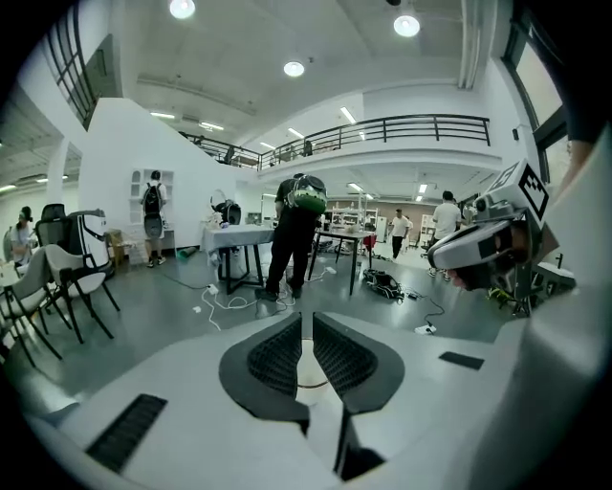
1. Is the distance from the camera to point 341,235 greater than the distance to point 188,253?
No.
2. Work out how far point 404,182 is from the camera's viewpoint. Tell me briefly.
Point 404,182 sits about 5.18 meters away.
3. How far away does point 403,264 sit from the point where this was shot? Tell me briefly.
It's about 4.00 meters away.
